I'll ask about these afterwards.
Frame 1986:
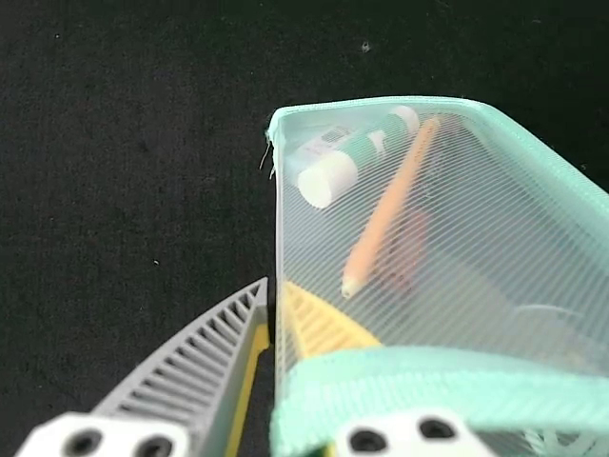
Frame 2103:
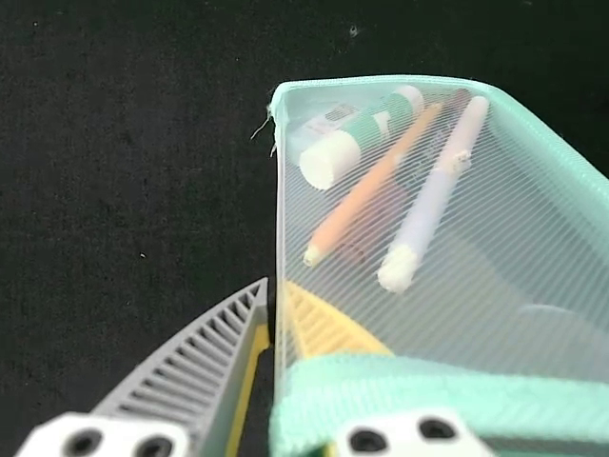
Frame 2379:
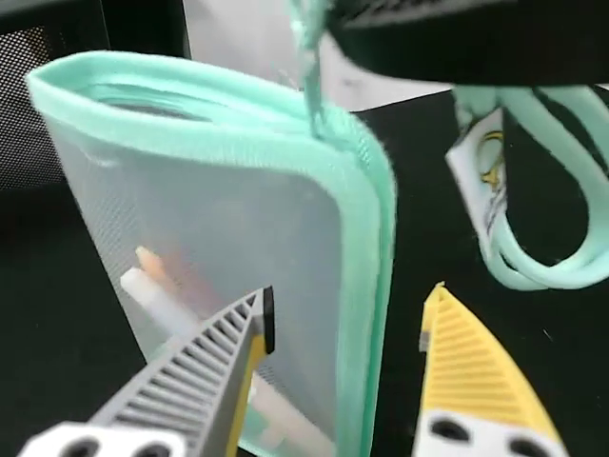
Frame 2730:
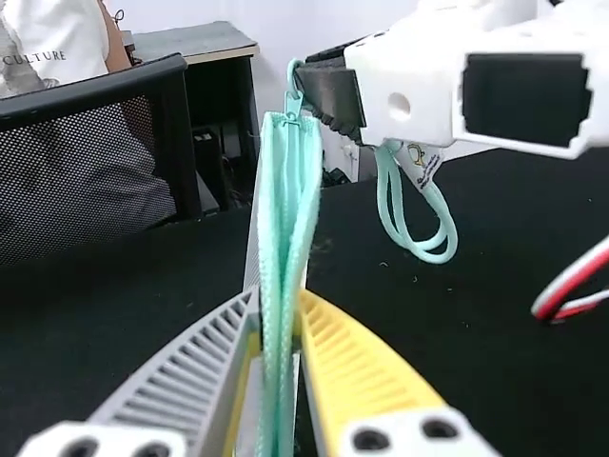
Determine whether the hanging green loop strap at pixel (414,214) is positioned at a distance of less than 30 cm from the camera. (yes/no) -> no
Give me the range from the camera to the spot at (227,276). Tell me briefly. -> Its depth is about 43.7 cm.
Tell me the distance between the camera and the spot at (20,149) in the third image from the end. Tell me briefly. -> It's 24.5 cm away.
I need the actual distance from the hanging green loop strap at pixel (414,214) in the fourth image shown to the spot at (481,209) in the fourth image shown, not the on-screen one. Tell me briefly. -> Estimated: 7.9 cm.
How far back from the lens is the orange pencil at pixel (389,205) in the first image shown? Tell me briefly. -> It's roughly 18.6 cm from the lens.
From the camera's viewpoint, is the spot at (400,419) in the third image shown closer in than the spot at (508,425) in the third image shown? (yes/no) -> no
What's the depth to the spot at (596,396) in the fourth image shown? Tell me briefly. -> The depth is 30.3 cm.
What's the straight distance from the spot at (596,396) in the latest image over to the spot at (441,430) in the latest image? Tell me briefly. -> 30.8 cm or so.
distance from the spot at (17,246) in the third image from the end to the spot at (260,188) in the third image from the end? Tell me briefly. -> Around 13.9 cm.
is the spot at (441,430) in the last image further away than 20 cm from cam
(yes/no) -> no
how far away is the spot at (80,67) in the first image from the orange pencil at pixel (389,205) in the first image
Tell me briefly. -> Around 20.0 cm.
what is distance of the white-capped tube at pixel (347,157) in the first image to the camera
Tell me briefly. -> About 20.0 cm.
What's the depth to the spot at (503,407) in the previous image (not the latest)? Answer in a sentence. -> The camera is 8.3 cm from the spot at (503,407) in the previous image (not the latest).
